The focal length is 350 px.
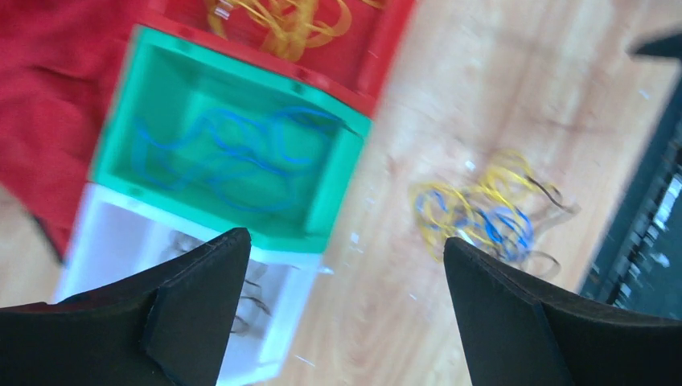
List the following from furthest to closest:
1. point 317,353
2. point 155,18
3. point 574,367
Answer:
point 317,353 → point 155,18 → point 574,367

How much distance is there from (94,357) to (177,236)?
0.984 ft

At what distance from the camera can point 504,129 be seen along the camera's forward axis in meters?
0.315

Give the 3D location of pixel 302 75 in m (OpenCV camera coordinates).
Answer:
(-0.031, -0.085, 0.243)

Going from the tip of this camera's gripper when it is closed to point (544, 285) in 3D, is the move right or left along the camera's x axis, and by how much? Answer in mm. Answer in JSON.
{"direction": "right", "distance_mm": 54}

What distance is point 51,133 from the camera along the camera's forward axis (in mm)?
290

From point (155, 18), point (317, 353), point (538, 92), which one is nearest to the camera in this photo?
point (155, 18)

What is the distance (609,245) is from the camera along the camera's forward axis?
324 millimetres

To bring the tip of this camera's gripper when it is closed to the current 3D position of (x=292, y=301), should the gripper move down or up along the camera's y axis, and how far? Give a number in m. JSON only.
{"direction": "down", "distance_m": 0.071}

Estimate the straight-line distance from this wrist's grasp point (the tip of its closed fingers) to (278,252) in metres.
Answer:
0.126

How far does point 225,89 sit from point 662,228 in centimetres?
42.2

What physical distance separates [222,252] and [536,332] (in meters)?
0.097

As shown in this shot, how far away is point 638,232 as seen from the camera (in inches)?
12.56

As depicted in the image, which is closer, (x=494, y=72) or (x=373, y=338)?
(x=494, y=72)

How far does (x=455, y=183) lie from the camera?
32.1 centimetres

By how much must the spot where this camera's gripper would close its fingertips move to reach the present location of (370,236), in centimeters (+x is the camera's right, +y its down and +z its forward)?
(2.3, 1.9, 17.9)

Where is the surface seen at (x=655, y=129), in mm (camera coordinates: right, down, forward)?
(279, -60, 310)

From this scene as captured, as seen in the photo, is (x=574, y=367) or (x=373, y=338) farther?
(x=373, y=338)

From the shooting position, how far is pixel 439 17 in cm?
31.1

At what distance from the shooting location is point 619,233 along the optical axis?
322 mm

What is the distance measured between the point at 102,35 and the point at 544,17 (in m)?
0.391

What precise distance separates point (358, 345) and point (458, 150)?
20.9 cm

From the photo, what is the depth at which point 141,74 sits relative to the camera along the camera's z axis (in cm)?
25.0

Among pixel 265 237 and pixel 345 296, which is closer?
pixel 265 237

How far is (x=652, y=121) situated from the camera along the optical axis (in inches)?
12.12

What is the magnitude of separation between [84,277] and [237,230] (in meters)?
0.209

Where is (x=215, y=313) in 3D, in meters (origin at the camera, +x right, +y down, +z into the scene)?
(-0.044, 0.039, 0.115)
